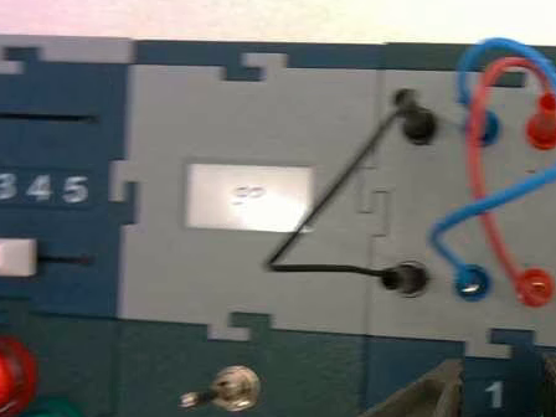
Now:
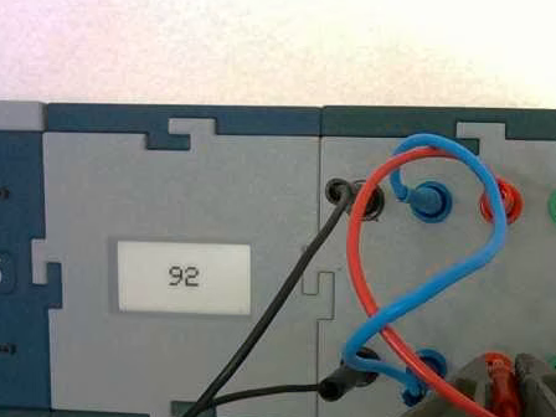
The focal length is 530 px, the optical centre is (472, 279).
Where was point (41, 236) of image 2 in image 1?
[122, 158]
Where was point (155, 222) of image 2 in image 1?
[226, 146]
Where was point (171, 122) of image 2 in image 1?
[247, 56]
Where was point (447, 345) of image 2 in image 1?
[492, 260]
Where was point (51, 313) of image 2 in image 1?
[126, 228]
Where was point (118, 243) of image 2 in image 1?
[190, 165]
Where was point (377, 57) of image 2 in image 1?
[422, 28]
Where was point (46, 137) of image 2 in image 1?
[133, 69]
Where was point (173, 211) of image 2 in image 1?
[243, 136]
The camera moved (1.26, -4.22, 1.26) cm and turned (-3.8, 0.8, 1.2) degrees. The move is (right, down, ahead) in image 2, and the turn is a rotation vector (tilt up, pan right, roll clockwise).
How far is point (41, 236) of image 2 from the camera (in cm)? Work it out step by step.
Same point in image 1: (122, 158)
Lens distortion: too large to triangulate
Depth ≈ 18.5 cm
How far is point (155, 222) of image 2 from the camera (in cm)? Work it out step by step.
Same point in image 1: (226, 146)
Lens distortion: small
Without the rotation = (226, 146) rotated by (3.8, -0.8, -1.2) degrees = (209, 112)
Parallax in y = 112 - 222 = -110 px
Pixels from centre = 112 - 279 = -167 px
Depth = (focal length × move down - pixels from centre × move ahead) / parallax = (530 × (-4.22) - (-167) × 1.26) / (-110) = (-2236.6 - (-210.42)) / (-110) = -2026.18 / (-110) = 18.4 cm
